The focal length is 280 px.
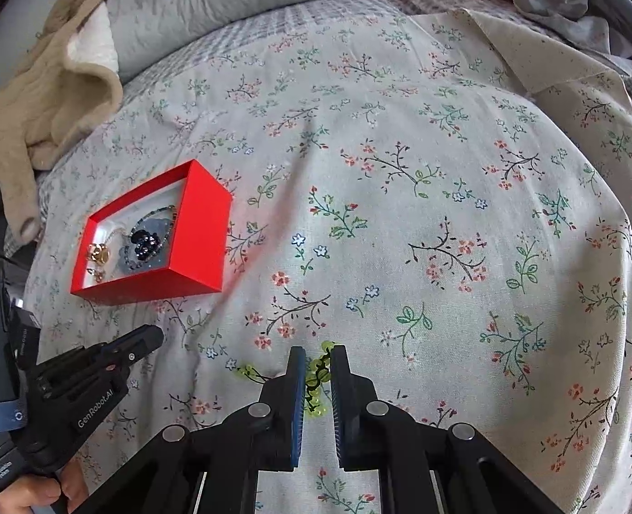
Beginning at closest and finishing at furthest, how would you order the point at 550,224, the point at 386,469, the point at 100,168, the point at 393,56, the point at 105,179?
the point at 386,469 → the point at 550,224 → the point at 393,56 → the point at 105,179 → the point at 100,168

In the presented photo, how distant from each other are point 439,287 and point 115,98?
25.97 inches

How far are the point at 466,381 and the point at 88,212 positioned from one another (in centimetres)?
55.7

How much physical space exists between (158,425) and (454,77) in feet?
1.586

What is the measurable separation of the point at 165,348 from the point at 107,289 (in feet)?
0.255

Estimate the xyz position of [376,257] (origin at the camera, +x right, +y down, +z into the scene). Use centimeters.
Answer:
(4.1, 0.0, 18.7)

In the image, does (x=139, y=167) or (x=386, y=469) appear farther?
(x=139, y=167)

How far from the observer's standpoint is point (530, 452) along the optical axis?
100 mm

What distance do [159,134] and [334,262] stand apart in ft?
1.315

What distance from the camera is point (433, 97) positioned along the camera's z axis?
0.766 ft

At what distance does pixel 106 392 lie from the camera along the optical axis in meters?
0.111

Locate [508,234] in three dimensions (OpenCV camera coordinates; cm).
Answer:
(13.5, -1.9, 16.3)

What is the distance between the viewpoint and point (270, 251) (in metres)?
0.204

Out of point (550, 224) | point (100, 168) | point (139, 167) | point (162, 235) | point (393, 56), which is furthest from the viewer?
point (100, 168)

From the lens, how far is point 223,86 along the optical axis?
358mm

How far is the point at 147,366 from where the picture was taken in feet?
0.683

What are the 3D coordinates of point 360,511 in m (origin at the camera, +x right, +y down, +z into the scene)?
(0.027, 0.154, 0.116)

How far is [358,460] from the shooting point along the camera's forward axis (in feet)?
0.195

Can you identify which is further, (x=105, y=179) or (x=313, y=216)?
(x=105, y=179)

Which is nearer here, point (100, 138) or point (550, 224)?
point (550, 224)

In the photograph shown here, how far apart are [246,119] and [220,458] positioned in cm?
34.2

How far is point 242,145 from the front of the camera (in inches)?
10.83

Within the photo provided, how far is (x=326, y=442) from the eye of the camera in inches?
5.70
